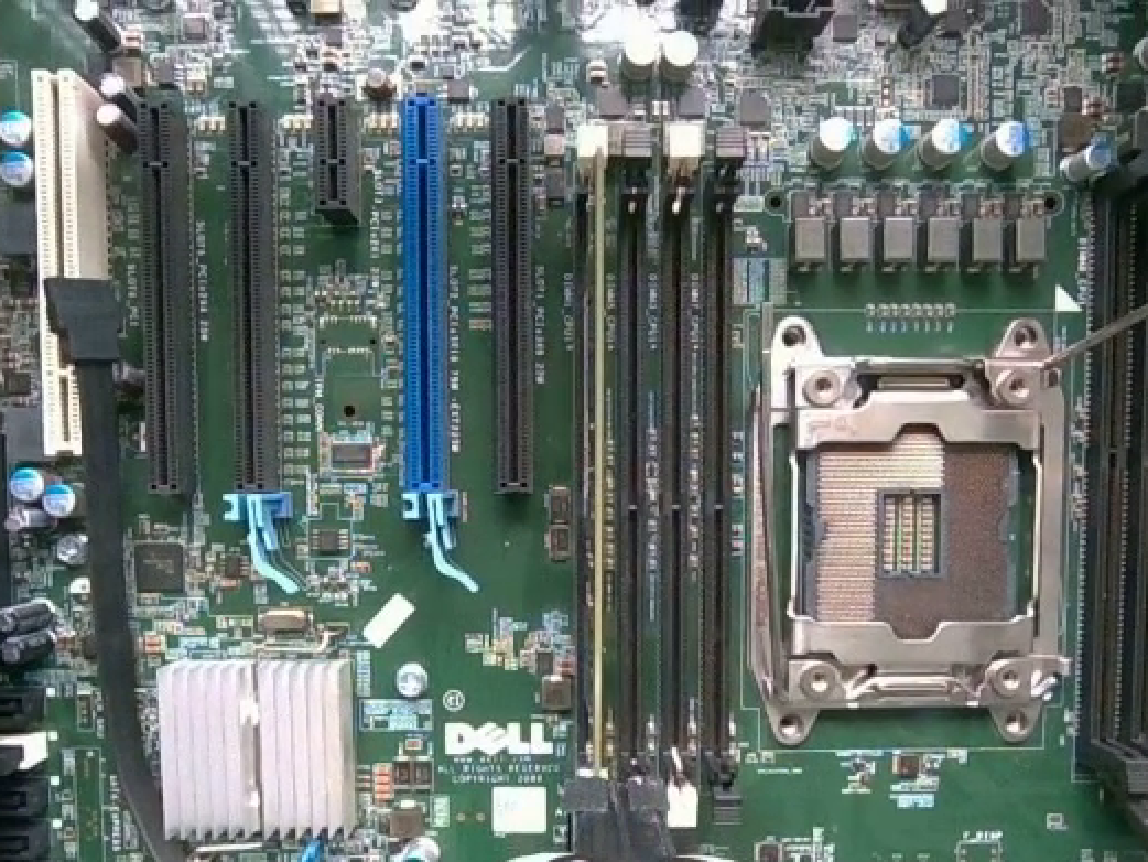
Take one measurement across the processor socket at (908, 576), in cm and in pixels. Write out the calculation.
Real span ≈ 8.2 cm
Edges: (908, 360), (908, 706)
Span in pixels = 706 − 360 = 346 px
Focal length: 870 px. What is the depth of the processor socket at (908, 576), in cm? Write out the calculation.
Distance from the camera = focal length × real span / span in pixels = 870 × 8.2 / 346 = 20.6 cm
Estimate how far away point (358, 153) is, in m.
0.204
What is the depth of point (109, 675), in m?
0.207
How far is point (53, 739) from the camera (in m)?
0.213
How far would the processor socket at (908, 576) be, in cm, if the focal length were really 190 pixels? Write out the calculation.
Distance from the camera = focal length × real span / span in pixels = 190 × 8.2 / 346 = 4.5 cm
